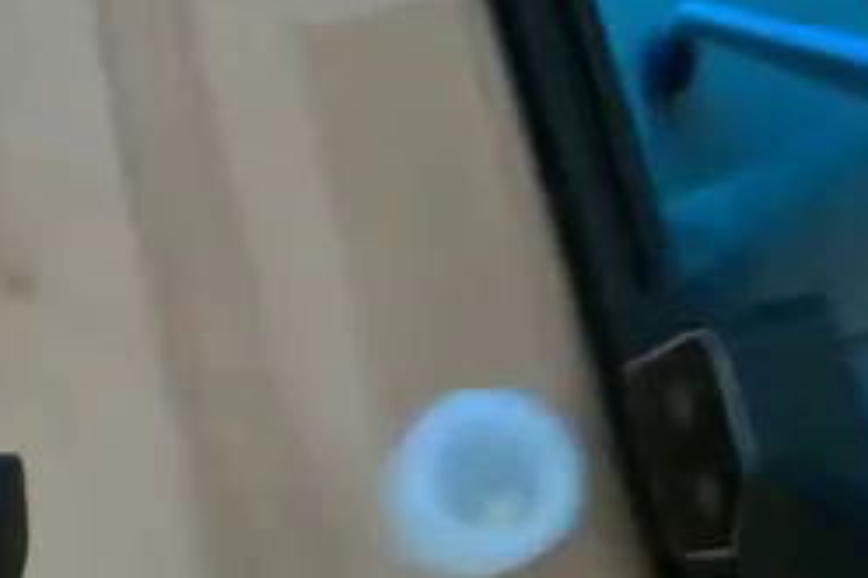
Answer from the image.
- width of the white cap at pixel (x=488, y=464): 4 centimeters
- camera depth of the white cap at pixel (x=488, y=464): 20 centimeters
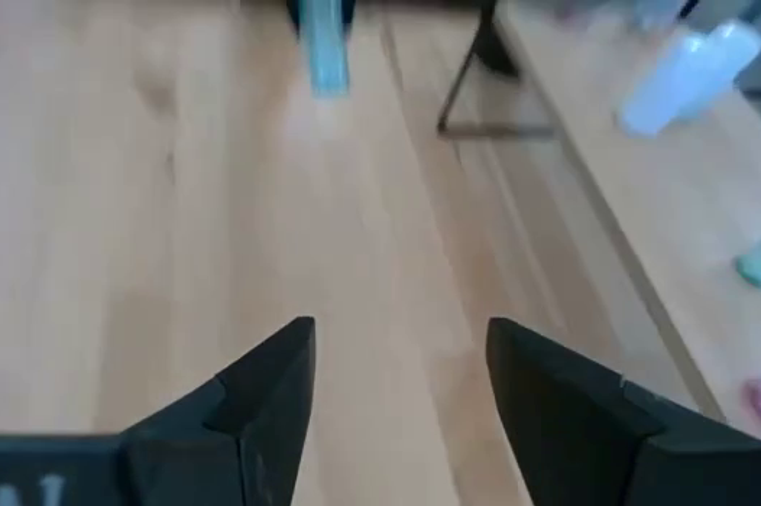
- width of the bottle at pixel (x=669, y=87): 3 centimeters
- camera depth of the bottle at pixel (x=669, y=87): 31 centimeters
